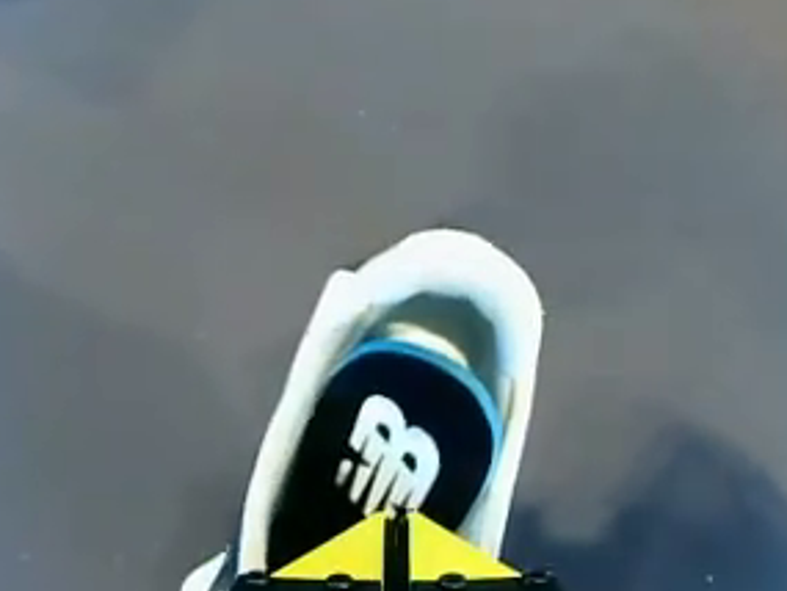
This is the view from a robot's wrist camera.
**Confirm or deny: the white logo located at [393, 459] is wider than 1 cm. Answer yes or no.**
Yes

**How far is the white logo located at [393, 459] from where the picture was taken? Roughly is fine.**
16 cm

